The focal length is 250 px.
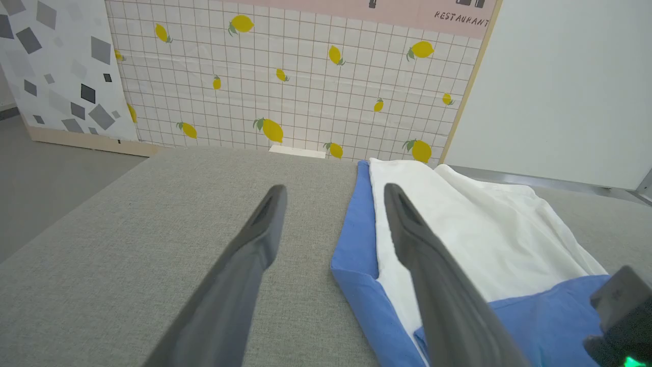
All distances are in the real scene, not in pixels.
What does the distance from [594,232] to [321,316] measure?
1.443 ft

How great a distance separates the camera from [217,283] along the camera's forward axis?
64 mm

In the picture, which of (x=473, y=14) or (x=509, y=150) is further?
(x=509, y=150)

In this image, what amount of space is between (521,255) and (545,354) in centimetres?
12.8

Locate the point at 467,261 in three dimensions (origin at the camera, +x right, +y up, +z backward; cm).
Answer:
(15.8, -9.8, -27.5)

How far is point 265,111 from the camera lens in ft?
3.118

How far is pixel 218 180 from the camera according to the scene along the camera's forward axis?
0.377 m

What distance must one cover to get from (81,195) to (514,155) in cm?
179.0

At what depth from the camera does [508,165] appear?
117.0 cm

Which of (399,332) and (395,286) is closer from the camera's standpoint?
(399,332)

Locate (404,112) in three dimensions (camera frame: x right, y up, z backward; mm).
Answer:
(288, 228, -912)

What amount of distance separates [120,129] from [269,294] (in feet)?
3.958

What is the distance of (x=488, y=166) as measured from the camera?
3.870 feet

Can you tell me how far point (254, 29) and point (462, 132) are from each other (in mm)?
936

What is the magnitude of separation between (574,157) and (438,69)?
88.7 cm

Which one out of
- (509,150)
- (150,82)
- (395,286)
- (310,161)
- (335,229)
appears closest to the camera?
(395,286)

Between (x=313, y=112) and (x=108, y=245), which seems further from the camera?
(x=313, y=112)

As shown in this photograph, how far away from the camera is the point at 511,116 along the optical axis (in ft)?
3.439

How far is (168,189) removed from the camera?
0.350 meters

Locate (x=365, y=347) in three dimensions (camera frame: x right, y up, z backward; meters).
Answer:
(0.032, -0.141, -0.197)

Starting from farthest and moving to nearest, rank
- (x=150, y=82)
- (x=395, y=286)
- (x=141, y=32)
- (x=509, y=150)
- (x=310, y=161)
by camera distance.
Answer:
1. (x=509, y=150)
2. (x=150, y=82)
3. (x=141, y=32)
4. (x=310, y=161)
5. (x=395, y=286)

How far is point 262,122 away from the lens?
97.4cm

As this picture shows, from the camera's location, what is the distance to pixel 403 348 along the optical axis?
182 millimetres
